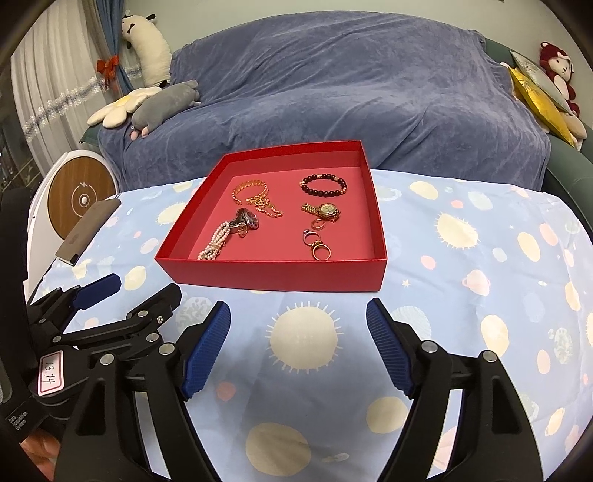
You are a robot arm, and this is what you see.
Can you tell me which is farther away, the point at (x=300, y=80) or the point at (x=314, y=313)? The point at (x=300, y=80)
how far away is the point at (x=404, y=422) from the camera in this shot Approx. 4.8 inches
Looking at this photo, what's the depth of the point at (x=236, y=214)? Approx. 12.8 inches
Which of the point at (x=201, y=125) and the point at (x=456, y=152) is the camera farther from? The point at (x=201, y=125)
